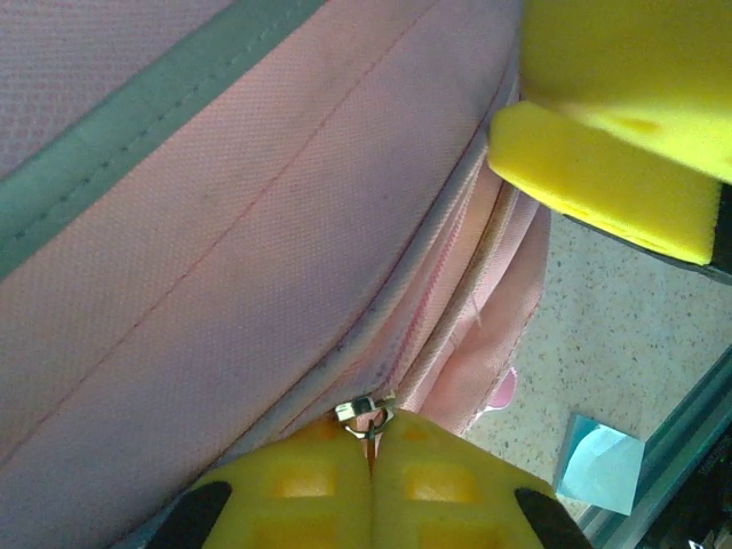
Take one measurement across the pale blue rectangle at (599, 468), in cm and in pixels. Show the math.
Real size ≈ 5.2 cm
Opposite edges: (589, 506), (611, 427)
Size in the image = √((611 - 589)² + (506 - 427)²) = 82 px
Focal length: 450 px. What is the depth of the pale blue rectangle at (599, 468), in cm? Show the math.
Depth = focal length · real size / size in the image = 450 · 5.2 / 82 = 28.5 cm
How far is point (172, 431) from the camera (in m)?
0.065
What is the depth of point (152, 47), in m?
0.068
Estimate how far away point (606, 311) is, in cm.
30.6
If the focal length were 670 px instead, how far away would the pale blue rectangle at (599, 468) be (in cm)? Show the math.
Depth = focal length · real size / size in the image = 670 · 5.2 / 82 = 42.5 cm
